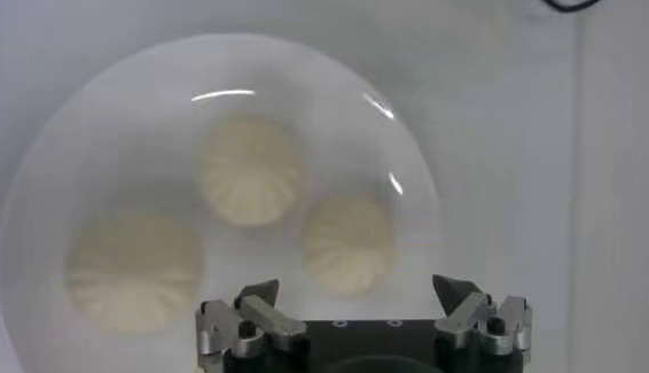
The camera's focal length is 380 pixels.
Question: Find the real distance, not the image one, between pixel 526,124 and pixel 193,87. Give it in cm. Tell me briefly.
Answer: Between pixel 526,124 and pixel 193,87, the distance is 33.3 cm.

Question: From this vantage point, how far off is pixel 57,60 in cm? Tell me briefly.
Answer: From the viewpoint of this photo, pixel 57,60 is 25.9 cm away.

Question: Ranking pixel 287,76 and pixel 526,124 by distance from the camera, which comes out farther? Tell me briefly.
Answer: Checking pixel 287,76 against pixel 526,124, the farther from the camera turns out to be pixel 526,124.

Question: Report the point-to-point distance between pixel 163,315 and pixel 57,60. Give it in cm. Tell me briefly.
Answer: Measured point to point, pixel 163,315 and pixel 57,60 are 18.6 cm apart.

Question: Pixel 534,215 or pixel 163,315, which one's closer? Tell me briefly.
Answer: From the camera's viewpoint, the closer of pixel 163,315 and pixel 534,215 is pixel 163,315.

